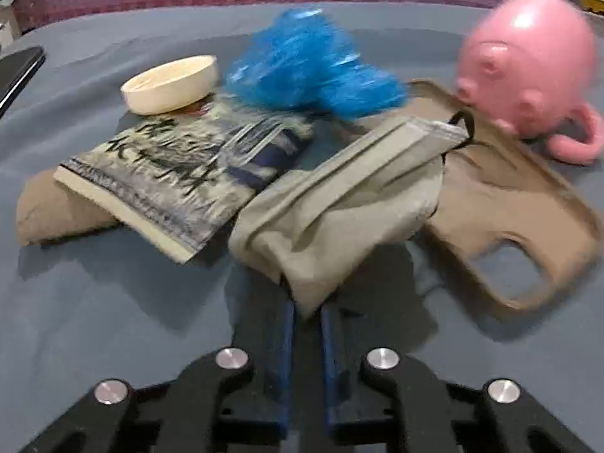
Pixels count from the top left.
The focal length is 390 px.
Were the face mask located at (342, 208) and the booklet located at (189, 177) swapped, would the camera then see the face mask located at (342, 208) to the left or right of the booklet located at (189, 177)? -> Left.
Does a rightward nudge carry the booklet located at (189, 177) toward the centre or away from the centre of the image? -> Toward the centre.
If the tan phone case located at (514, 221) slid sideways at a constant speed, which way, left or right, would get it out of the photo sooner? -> Right.
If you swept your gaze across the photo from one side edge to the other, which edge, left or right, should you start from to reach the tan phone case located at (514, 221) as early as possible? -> Right.
